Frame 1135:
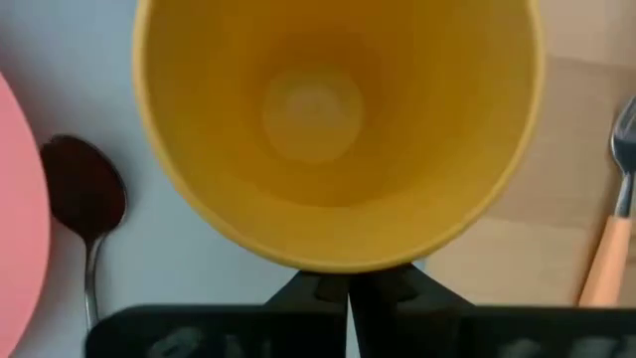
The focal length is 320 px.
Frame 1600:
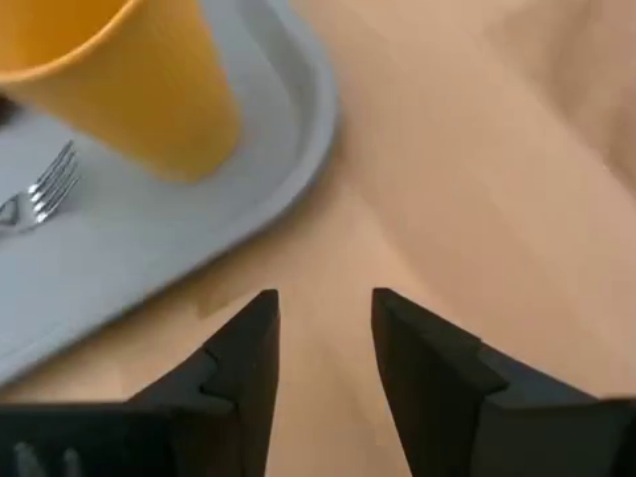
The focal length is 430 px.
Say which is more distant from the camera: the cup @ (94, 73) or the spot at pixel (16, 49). The spot at pixel (16, 49).
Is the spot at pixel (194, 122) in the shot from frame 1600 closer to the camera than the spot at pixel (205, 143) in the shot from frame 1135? No.
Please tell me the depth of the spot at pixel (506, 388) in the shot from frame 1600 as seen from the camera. 6.3 cm.
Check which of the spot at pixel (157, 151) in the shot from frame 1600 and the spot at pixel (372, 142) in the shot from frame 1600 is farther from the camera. The spot at pixel (372, 142) in the shot from frame 1600.
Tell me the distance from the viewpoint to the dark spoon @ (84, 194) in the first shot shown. 15.7 cm.
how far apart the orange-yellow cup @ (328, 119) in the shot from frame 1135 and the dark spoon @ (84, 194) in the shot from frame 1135 12.5 cm.
